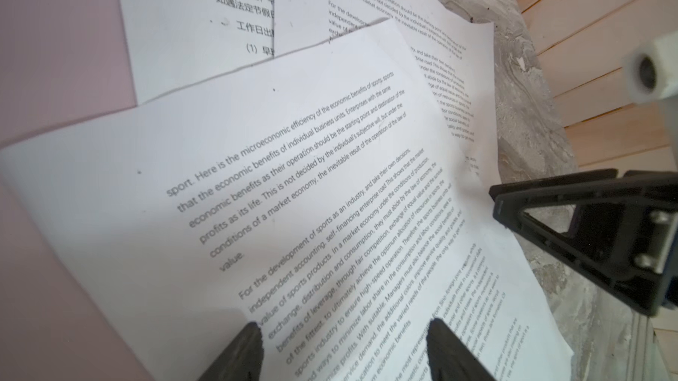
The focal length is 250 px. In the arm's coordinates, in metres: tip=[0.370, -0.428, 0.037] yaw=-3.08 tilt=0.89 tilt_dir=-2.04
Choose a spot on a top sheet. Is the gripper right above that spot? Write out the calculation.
Top sheet: pixel (263, 192)
Spot straight below the gripper: (316, 326)
Offset right in the image: about -0.027 m
Offset up in the image: about 0.053 m
Image right, in the arm's axes = (cos(yaw), sin(yaw)) = (cos(-3.08), sin(-3.08)) = (-0.998, -0.062)
Image up, in the arm's axes = (-sin(yaw), cos(yaw)) = (0.062, -0.998)
Move = offset right * image right + offset up * image up = -0.027 * (-0.998, -0.062) + 0.053 * (0.062, -0.998) = (0.030, -0.051) m
Target = tip + move = (0.370, -0.428) + (0.030, -0.051) = (0.400, -0.479) m
Distance to move = sqrt(0.030^2 + (-0.051)^2) = 0.059 m
Lined up (within 0.02 m)? 0.059 >= 0.02, so no
